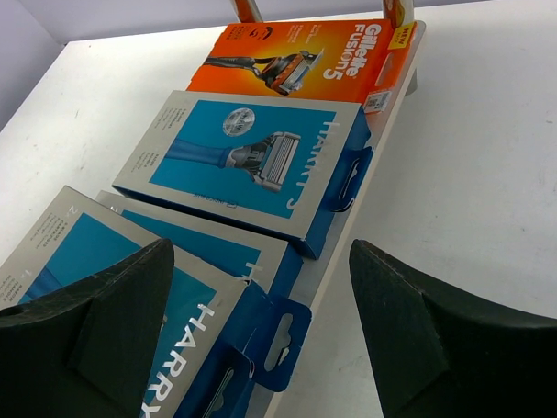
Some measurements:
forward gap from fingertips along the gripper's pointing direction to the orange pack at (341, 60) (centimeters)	20
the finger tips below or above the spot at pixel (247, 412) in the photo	above
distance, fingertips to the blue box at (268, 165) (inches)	5
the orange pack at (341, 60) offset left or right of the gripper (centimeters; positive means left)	-7
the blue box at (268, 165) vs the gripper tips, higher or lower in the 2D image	higher
